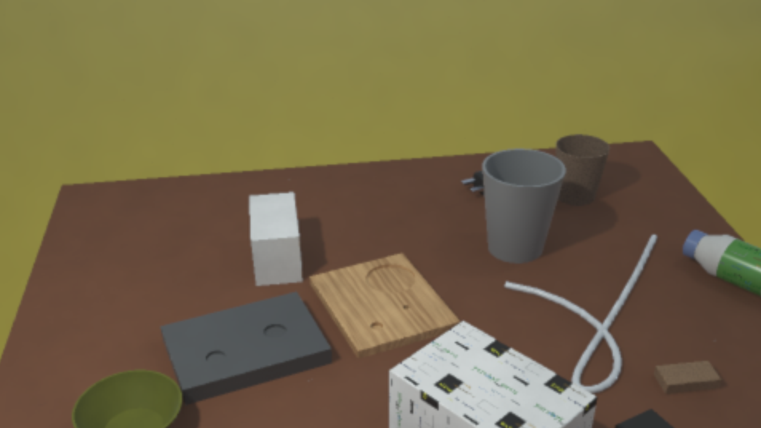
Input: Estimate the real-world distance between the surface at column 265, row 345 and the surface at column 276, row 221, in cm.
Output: 17 cm.
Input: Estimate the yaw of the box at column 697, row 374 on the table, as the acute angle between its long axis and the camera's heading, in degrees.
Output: 82°.
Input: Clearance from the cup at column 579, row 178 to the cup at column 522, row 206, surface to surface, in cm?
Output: 8 cm.
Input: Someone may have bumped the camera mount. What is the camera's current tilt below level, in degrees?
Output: 31°.
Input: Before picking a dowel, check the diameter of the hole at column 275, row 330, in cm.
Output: 2 cm.
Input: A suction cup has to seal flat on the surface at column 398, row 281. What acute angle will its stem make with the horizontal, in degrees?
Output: 88°.
